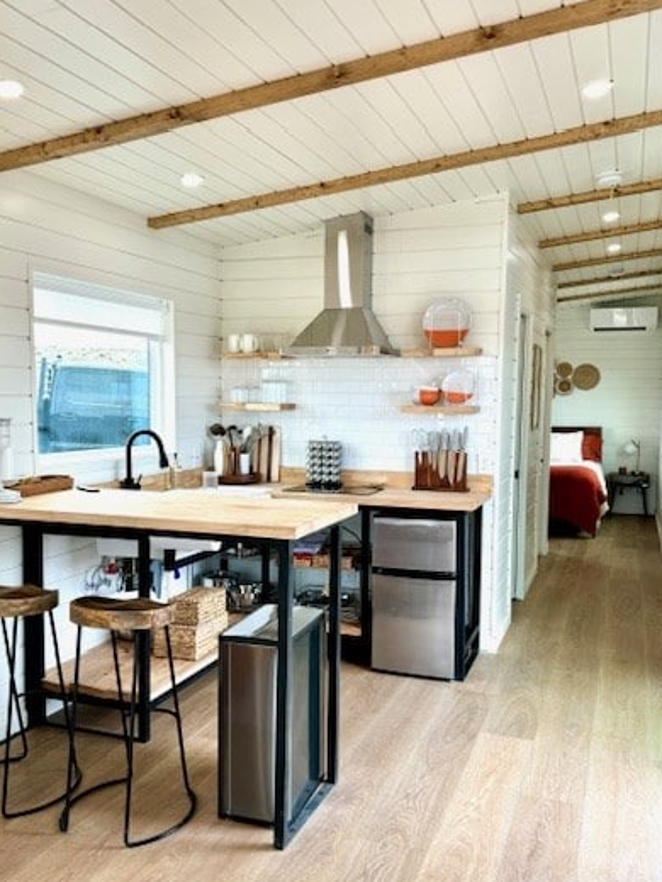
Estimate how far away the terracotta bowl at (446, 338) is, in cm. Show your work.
Opposite edges: (424, 336), (466, 336)
Actual size ≈ 24.6 cm
Size in the image = 466 − 424 = 42 px
Focal length ≈ 810 px
Distance from the camera = focal length × actual size / size in the image = 810 × 24.6 / 42 = 474.4 cm
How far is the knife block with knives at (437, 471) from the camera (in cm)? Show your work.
Opposite edges: (413, 471), (467, 472)
Actual size ≈ 31.9 cm
Size in the image = √((467 − 413)² + (472 − 471)²) = 54 px
Distance from the camera = focal length × actual size / size in the image = 810 × 31.9 / 54 = 478.5 cm
